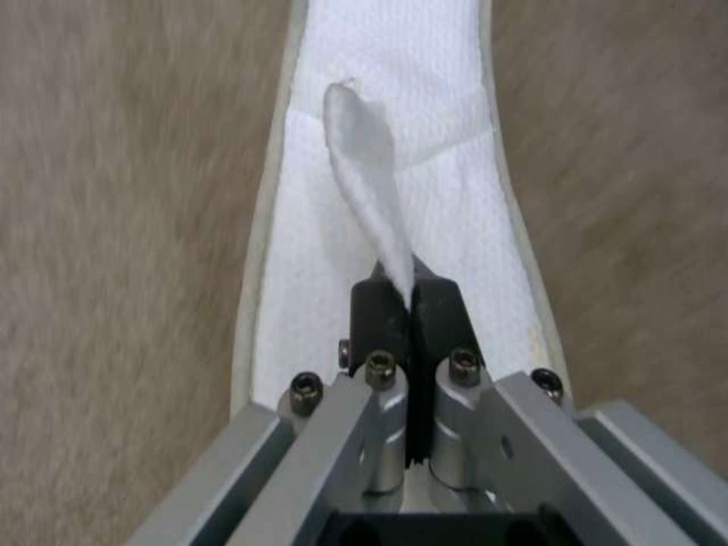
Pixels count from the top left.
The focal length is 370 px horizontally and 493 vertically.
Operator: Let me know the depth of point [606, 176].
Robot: 27.5 cm
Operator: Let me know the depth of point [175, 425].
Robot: 19.8 cm
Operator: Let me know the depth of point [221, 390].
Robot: 20.5 cm
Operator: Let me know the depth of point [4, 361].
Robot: 20.2 cm
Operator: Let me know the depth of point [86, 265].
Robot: 22.3 cm
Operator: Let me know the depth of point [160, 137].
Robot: 25.8 cm
